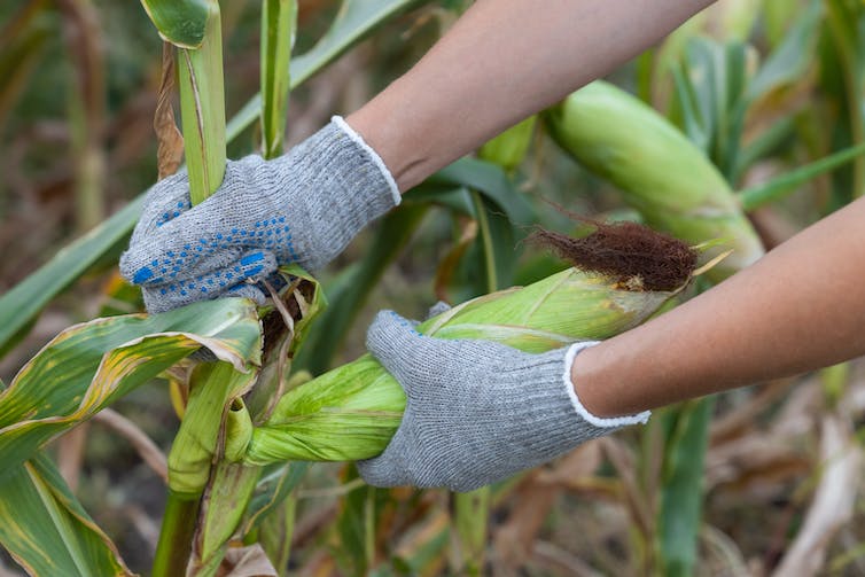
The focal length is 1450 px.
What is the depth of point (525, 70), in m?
0.898
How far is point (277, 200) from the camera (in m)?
0.880
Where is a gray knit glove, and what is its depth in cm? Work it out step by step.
Pixel: (475, 410)
Edge pixels: (406, 405), (645, 419)
Size in the image = √((645 − 406)² + (419 − 405)²) = 239 px
Physical size ≈ 14.0 cm
Distance from the camera = focal length × physical size ÷ size in the image = 1450 × 14.0 ÷ 239 = 84.9 cm
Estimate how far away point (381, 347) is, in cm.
88.8
